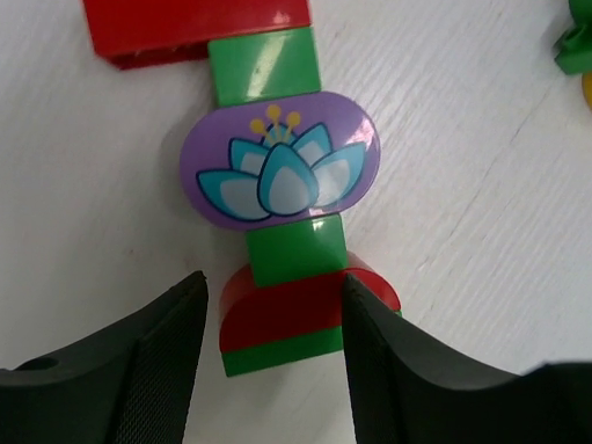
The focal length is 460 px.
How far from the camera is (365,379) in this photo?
9.9 centimetres

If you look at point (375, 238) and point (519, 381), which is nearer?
point (519, 381)

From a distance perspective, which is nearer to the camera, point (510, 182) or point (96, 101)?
point (96, 101)

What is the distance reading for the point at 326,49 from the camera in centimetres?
16.9

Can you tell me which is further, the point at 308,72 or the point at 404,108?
the point at 404,108

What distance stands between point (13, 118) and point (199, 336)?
0.331 feet

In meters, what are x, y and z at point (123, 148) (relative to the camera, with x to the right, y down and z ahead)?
(-0.063, -0.026, 0.164)

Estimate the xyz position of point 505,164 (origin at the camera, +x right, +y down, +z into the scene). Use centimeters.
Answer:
(8.7, -2.4, 18.9)

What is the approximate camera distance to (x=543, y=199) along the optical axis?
194 millimetres

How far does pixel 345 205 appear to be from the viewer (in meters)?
0.147

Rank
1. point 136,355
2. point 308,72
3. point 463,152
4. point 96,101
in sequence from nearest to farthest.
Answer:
point 136,355 < point 308,72 < point 96,101 < point 463,152

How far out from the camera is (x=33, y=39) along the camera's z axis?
15.3 cm

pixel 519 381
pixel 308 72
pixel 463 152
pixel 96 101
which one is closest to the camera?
pixel 519 381

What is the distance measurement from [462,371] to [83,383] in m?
0.057

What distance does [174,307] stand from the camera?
0.110m

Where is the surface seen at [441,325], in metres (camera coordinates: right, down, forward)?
(0.064, 0.045, 0.197)

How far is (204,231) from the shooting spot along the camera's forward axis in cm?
17.4

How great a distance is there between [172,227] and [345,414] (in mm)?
111

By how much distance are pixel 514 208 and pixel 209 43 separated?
14.0 centimetres

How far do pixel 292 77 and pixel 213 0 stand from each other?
0.031 m

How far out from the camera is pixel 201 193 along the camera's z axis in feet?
0.461

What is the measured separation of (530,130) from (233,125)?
12.6 cm

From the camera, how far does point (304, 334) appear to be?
15.5 cm
